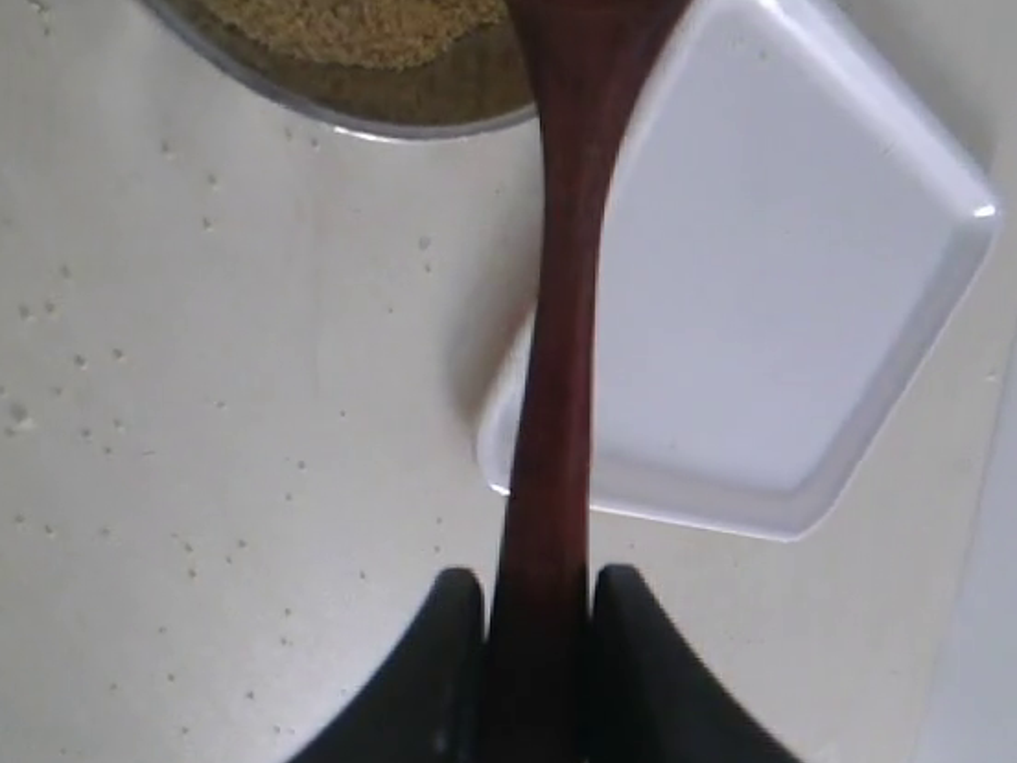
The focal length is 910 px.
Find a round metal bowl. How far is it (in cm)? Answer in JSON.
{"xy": [474, 91], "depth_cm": 18.7}
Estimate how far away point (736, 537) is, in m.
0.455
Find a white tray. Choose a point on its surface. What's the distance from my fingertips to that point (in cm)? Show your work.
Where the fingertips would meet: pixel (537, 633), depth ≈ 12.0 cm
White tray: pixel (800, 227), depth ≈ 36.7 cm
Ahead = object depth - fingertip depth = 36.7 - 12.0 = 24.7 cm
Right of the fingertips ≈ 10.5 cm
Down from the fingertips ≈ -9.8 cm
Straight-line distance = √(ahead² + right² + down²) = √(24.7² + 10.5² + (-9.8)²) = 28.6 cm
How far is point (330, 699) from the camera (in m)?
0.329
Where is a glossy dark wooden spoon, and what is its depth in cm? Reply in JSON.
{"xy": [592, 43], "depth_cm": 12.0}
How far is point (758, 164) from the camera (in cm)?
33.4
